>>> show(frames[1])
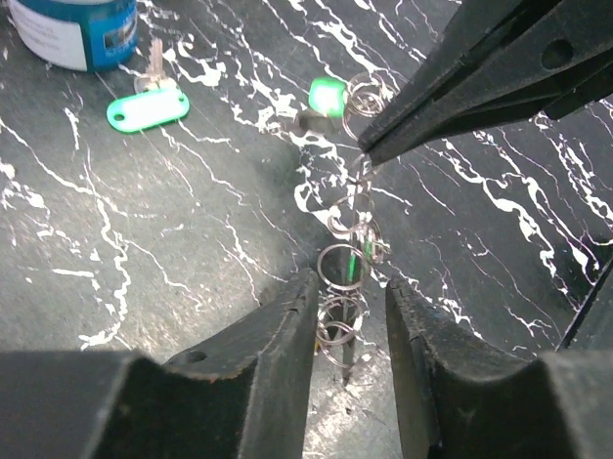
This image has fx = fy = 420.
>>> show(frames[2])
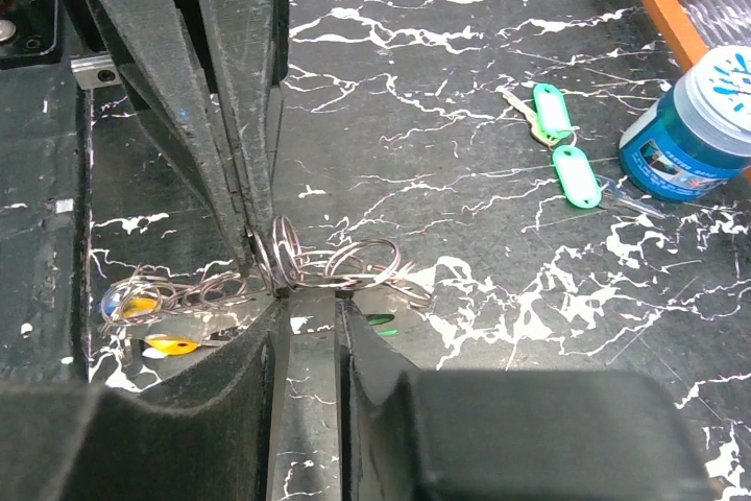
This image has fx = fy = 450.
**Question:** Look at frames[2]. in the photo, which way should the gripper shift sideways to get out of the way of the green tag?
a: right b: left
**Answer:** b: left

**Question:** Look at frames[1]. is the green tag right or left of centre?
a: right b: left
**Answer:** b: left

